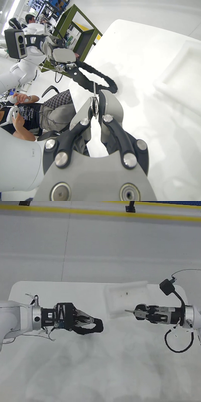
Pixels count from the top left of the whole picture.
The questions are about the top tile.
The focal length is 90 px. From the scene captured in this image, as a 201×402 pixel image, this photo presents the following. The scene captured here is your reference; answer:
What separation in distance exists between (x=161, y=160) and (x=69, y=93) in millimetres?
830

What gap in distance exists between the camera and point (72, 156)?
0.06 m

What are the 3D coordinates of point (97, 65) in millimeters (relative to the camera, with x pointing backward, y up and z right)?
(-567, 221, -20)

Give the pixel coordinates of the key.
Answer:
(95, 102)

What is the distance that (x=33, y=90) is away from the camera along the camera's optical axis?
388.0 cm

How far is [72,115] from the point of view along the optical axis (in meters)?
0.81

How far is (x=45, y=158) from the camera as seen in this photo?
0.208 ft

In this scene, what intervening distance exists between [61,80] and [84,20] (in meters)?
1.66

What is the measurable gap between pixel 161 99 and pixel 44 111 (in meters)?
1.00

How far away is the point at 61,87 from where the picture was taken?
2.22 m

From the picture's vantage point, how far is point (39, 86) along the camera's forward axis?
3.49 m

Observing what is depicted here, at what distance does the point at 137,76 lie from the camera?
1.231ft

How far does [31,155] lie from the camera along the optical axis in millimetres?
391

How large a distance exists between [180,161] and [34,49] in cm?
58.1

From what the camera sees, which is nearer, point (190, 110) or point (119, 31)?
point (190, 110)

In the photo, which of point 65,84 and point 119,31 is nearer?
point 119,31

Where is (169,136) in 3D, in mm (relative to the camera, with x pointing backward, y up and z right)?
(-259, -106, 200)

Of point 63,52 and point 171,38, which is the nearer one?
point 63,52

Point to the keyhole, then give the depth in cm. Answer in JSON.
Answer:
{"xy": [59, 68], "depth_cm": 22.7}
